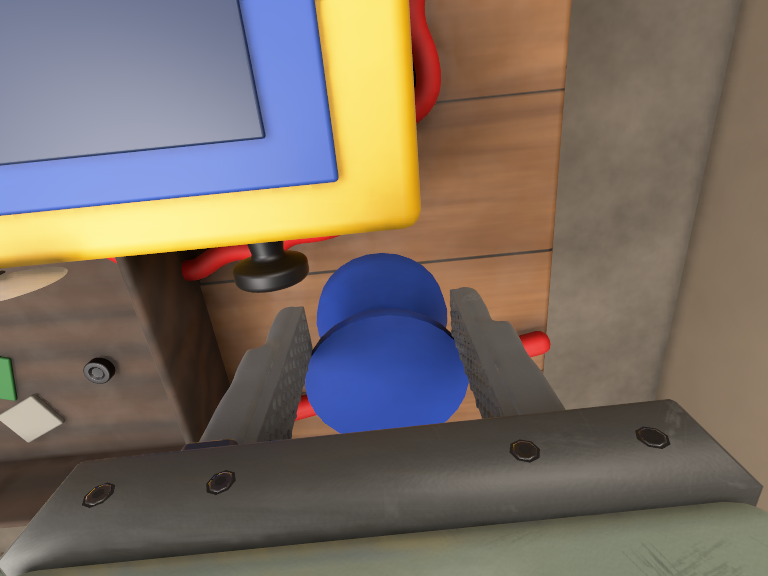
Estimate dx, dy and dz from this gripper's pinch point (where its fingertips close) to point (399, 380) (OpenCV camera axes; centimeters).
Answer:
(0.8, 2.6, 0.6)

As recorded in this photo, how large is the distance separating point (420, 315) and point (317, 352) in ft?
0.141

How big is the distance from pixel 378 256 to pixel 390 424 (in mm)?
79

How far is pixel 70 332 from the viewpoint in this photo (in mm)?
376

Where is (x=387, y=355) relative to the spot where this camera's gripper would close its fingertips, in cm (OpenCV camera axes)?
(0.3, 1.4, 0.0)

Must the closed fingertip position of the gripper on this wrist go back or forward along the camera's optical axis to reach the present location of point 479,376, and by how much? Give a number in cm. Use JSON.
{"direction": "back", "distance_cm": 4.7}

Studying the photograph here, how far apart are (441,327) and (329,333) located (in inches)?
1.72

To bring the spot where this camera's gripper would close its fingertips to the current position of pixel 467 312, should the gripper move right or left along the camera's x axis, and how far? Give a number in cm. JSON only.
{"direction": "right", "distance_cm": 3.0}

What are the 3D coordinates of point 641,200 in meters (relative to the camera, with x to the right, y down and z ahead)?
(0.693, -0.235, 1.103)

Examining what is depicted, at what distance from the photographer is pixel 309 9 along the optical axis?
0.168 metres

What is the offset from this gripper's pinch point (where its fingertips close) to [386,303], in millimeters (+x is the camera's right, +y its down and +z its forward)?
(3, -5, 23)

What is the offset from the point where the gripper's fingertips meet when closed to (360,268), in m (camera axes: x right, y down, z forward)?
(-0.009, -0.022, 0.033)

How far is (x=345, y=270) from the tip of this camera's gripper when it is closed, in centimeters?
4.7

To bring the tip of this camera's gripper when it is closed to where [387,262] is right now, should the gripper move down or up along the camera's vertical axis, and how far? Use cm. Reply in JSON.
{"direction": "up", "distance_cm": 2.5}

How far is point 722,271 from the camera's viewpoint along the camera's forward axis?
1.048 metres

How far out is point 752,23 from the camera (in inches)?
35.53

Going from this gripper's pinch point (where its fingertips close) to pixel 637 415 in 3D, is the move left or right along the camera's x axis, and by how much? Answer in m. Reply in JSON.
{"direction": "right", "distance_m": 0.046}

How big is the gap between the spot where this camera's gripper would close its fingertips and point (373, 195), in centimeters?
7.2

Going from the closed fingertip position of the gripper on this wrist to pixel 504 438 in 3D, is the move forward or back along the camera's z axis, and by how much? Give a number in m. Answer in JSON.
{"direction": "back", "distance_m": 0.093}

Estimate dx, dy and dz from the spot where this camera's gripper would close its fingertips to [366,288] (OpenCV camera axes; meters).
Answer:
(-0.006, -0.012, 0.028)
